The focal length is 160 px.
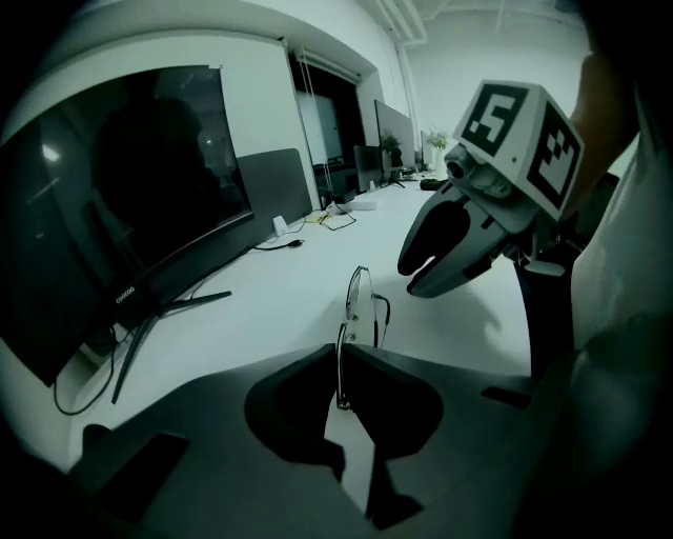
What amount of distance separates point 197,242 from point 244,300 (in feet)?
0.516

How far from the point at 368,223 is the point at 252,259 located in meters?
0.341

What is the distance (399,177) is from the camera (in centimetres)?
119.1

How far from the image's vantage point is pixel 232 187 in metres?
0.288

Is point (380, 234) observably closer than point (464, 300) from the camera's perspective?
No

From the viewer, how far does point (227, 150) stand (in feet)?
0.811

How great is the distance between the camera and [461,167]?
0.332ft

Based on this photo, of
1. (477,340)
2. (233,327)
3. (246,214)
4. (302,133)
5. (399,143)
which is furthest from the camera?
(399,143)

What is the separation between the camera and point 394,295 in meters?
0.216

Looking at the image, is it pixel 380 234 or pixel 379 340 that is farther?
pixel 380 234

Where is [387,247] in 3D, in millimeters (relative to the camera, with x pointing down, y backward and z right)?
(-44, -322, 103)

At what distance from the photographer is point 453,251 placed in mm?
117

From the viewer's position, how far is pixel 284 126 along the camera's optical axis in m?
0.598

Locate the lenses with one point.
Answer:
[353,294]

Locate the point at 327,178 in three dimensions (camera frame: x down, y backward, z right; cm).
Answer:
(-65.1, -104.8, -7.6)

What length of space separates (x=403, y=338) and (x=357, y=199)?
56.9cm

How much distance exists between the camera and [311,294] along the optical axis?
9.90 inches

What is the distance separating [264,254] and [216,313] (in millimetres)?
206
